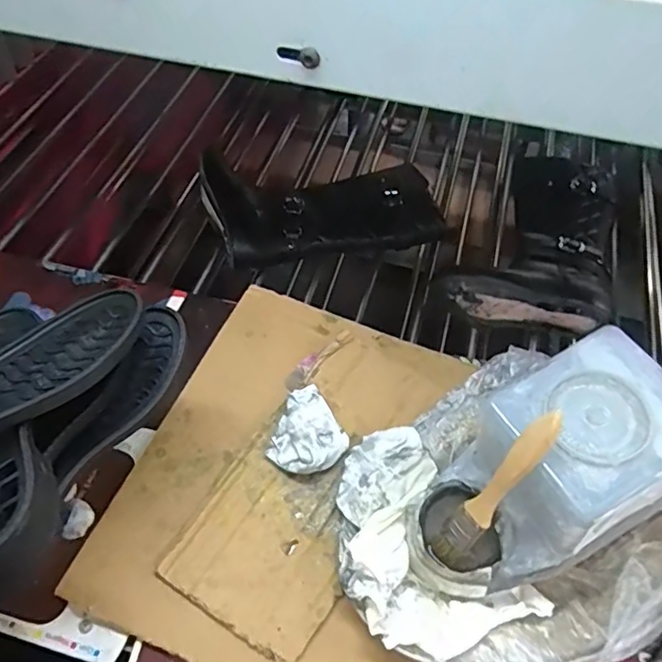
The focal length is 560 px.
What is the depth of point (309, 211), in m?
0.654
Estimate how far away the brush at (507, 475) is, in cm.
36.3
